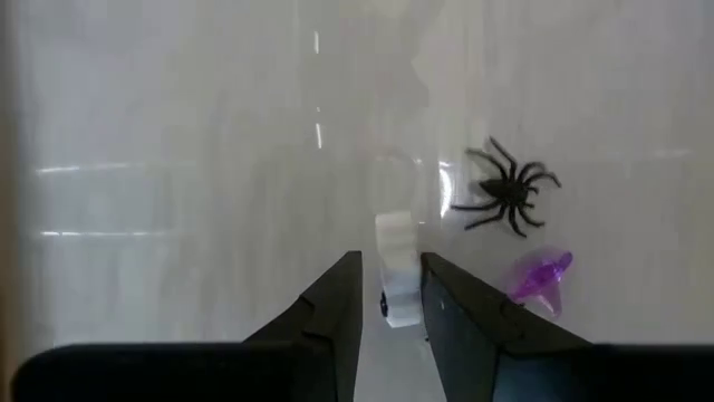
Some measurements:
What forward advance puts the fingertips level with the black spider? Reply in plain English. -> The fingertips would draw even with the black spider after a forward move of 1.4 cm.
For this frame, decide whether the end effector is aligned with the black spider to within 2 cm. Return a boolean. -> False
